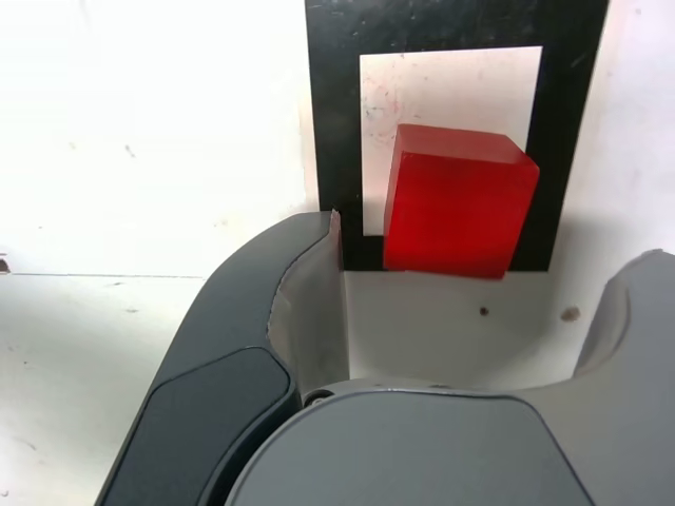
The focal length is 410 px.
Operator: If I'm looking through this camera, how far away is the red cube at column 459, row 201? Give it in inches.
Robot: 5.0
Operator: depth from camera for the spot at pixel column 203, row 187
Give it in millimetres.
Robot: 173
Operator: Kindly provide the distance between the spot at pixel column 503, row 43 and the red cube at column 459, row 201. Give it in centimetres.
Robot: 5.9
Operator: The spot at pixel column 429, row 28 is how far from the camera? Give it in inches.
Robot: 5.4
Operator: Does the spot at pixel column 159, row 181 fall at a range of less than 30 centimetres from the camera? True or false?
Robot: true
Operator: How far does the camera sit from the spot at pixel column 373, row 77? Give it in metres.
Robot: 0.147
